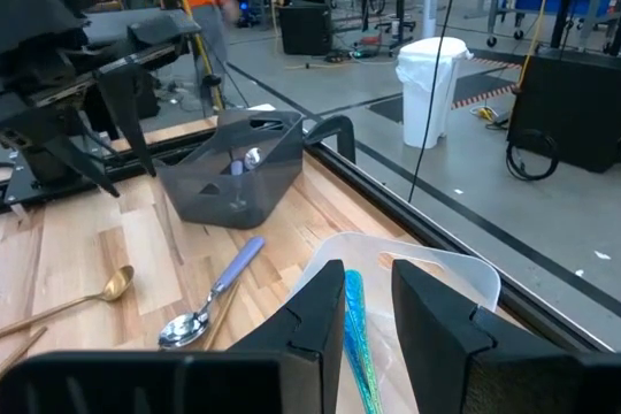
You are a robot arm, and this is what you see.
> With 9 centimeters more along my pointing direction, would I still be short of the pale handle located at [27, 322]? Answer yes or no.
Yes
> To center the gripper on the pale handle located at [27, 322], go left or right? Tell me briefly.
Left, I think.
> I'm the arm. In my wrist camera, how far is the pale handle located at [27, 322] above or below where I'm pointing? Answer in a sentence.
Offset is 17.3 centimeters down.
